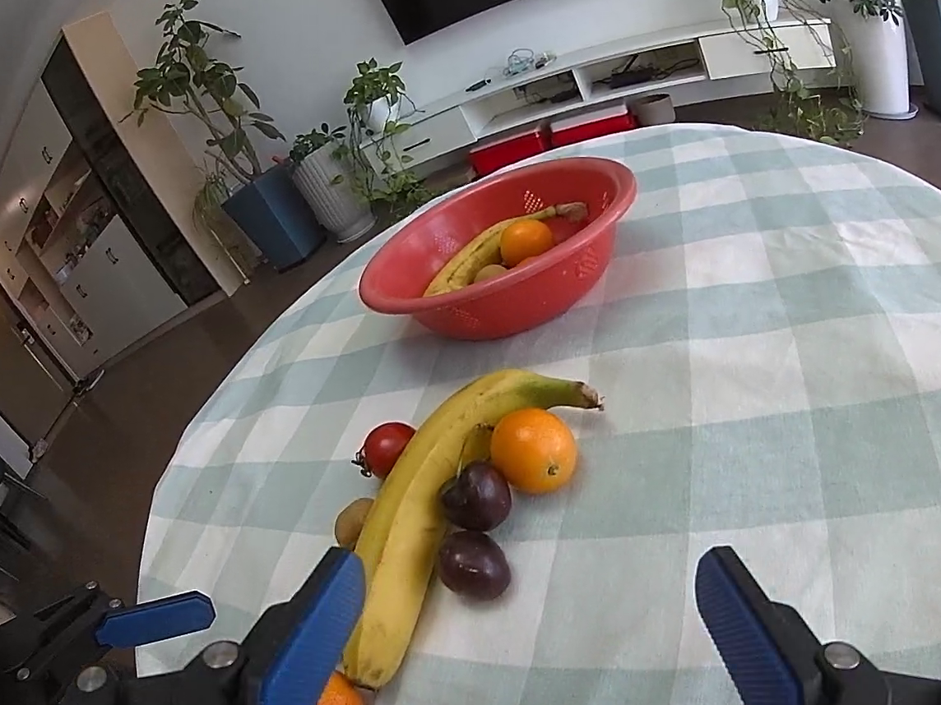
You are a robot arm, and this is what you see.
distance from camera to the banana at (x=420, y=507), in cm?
Looks like 20.4 cm.
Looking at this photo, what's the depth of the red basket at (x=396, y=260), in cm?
About 35.4 cm from the camera.
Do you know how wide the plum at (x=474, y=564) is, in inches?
Roughly 1.1 in.
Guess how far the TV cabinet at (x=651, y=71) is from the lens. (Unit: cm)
Roughly 166.4 cm from the viewpoint.
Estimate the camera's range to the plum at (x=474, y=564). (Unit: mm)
Close to 183 mm.
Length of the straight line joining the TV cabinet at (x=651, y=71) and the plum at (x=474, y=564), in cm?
That's roughly 215.7 cm.
